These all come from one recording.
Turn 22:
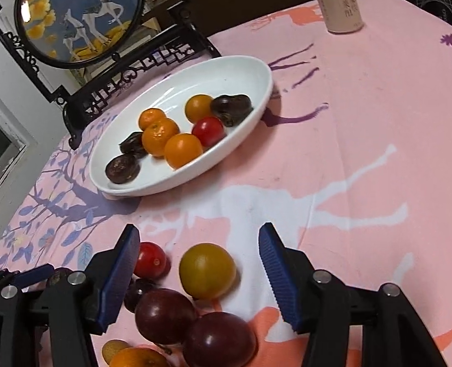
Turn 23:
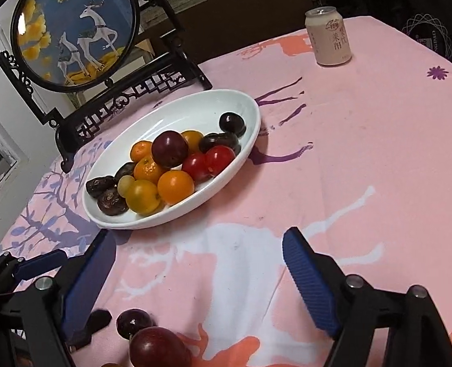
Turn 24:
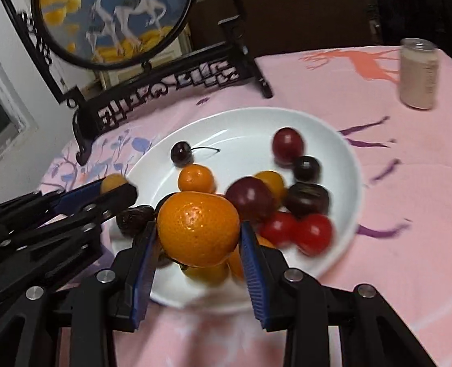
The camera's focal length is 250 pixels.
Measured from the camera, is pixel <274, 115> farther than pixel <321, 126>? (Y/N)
Y
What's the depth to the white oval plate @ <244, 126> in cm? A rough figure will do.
The white oval plate @ <244, 126> sits about 32 cm away.
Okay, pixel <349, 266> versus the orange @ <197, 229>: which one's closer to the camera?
The orange @ <197, 229> is the nearer one.
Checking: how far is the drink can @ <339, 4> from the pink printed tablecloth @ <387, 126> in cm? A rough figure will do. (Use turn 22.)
My estimate is 24 cm.
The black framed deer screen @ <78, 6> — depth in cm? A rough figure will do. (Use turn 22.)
I'd say 36 cm.
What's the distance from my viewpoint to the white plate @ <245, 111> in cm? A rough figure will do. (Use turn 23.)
I'd estimate 31 cm.
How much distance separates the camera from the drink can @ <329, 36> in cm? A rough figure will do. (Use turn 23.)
It's roughly 31 cm from the lens.
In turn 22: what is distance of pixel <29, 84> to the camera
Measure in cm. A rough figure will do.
Approximately 103 cm.
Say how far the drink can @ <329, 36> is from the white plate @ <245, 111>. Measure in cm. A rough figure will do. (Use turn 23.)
About 19 cm, straight-line.
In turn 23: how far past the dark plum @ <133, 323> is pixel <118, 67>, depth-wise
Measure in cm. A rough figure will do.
Something like 31 cm.
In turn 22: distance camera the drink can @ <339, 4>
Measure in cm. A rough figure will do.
That's 27 cm.
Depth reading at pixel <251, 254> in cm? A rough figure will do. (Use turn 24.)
The depth is 10 cm.
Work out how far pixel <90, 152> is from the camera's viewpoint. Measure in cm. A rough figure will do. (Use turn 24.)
Approximately 46 cm.
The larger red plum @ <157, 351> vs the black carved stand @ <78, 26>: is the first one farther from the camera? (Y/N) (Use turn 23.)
N
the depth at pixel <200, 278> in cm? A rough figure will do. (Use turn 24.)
Its depth is about 19 cm.
